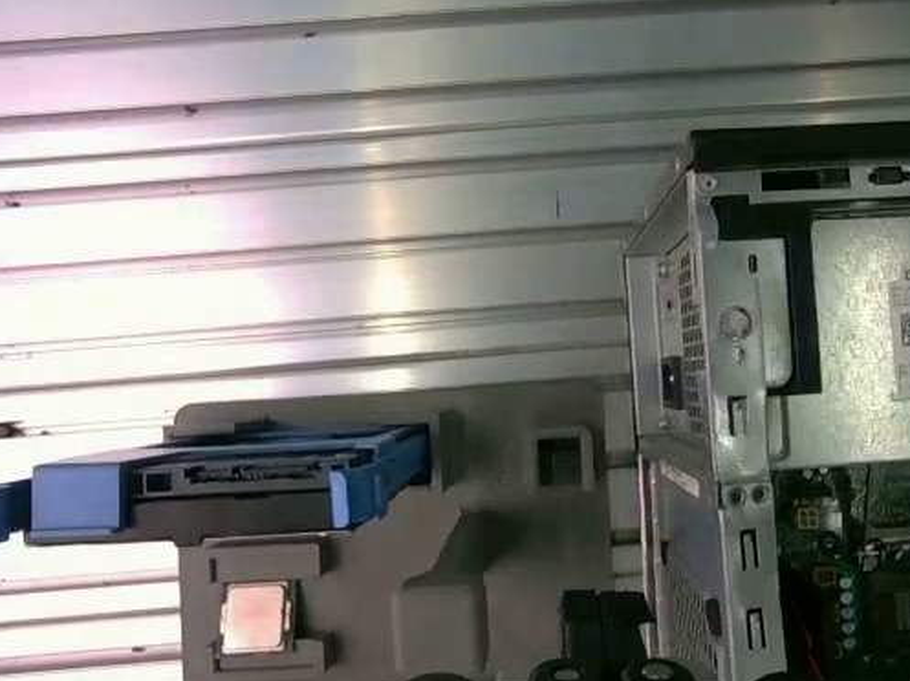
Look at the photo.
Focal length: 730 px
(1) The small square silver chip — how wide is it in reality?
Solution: 33 mm
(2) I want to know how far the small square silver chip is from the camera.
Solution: 354 mm
